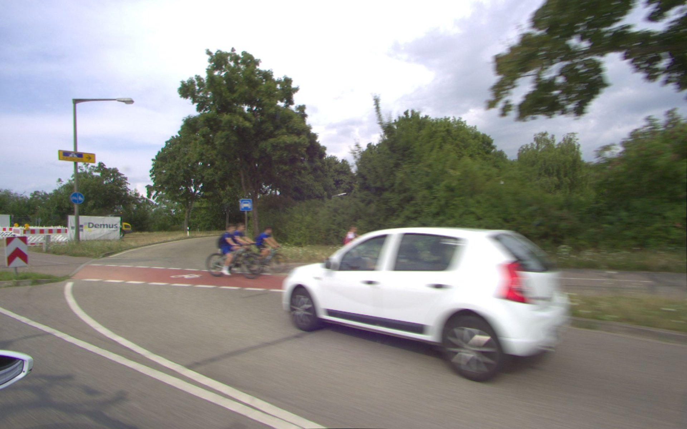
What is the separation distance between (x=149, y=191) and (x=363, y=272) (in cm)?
4793

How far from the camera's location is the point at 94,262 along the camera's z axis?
47.1 ft

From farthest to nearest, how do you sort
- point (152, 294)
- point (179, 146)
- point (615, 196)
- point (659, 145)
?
1. point (179, 146)
2. point (615, 196)
3. point (659, 145)
4. point (152, 294)

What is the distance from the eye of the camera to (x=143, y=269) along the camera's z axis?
12417mm

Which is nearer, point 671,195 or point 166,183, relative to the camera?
point 671,195

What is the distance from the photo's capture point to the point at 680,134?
11296mm

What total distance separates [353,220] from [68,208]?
54465 mm

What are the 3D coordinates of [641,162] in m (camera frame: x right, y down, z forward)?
(9.83, -1.86, 11.61)

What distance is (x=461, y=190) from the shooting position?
47.6ft

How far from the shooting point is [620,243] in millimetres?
11720

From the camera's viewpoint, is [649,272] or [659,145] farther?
[659,145]

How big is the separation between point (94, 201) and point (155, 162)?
15526 millimetres

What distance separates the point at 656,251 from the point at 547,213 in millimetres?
3294

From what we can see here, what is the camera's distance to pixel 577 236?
12.6 metres

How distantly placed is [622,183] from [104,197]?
58644mm

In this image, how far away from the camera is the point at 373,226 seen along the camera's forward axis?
17.9 meters

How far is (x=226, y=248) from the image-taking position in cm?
1129

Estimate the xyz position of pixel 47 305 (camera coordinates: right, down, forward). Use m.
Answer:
(-5.58, 1.53, 6.61)

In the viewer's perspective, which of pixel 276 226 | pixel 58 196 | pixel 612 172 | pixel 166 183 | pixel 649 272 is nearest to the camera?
pixel 649 272

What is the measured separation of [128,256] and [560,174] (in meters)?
38.3

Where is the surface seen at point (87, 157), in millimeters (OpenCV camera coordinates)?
(-13755, -3280, 18865)

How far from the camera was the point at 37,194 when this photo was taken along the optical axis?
6177 centimetres

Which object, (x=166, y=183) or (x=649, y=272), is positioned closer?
(x=649, y=272)
